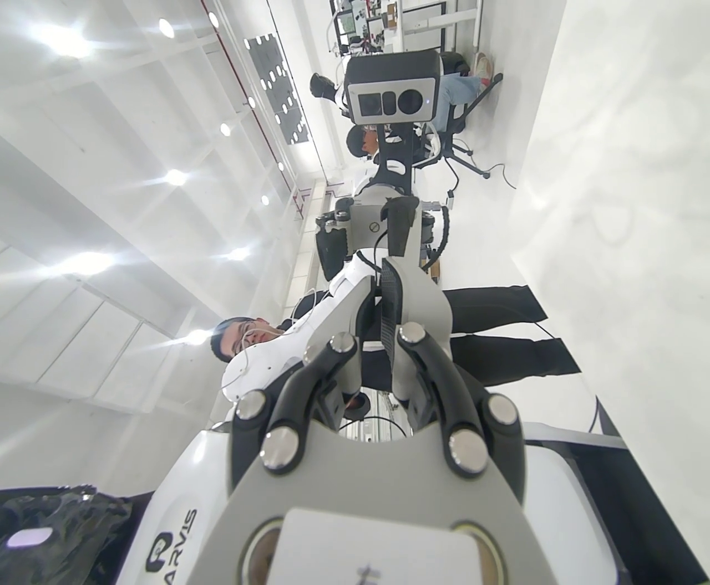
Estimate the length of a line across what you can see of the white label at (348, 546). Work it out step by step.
Actual size ~ 3.6 cm
Edges: (277, 546), (476, 546)
Size in the image = 476 - 277 = 199 px
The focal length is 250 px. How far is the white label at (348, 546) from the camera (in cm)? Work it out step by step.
Depth = focal length * actual size / size in the image = 250 * 3.6 / 199 = 4.5 cm
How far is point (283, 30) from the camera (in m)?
4.810
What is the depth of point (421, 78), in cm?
16.4
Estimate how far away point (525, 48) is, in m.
1.413
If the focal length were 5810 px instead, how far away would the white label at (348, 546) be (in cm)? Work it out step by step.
Depth = focal length * actual size / size in the image = 5810 * 3.6 / 199 = 105.1 cm
